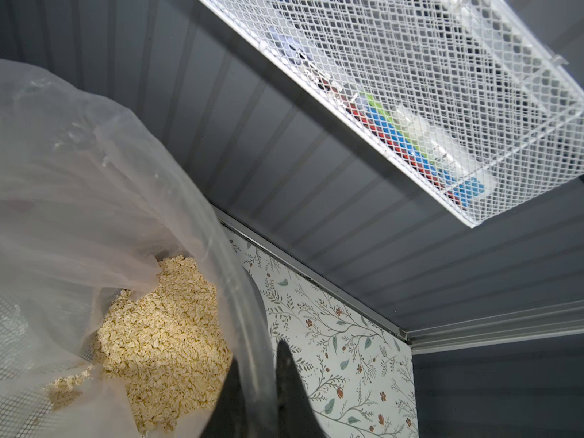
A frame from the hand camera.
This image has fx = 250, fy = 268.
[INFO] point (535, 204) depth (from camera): 37.3 cm
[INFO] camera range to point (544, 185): 24.8 cm
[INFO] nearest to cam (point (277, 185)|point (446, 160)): Point (446, 160)
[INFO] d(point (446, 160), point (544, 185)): 8.1 cm
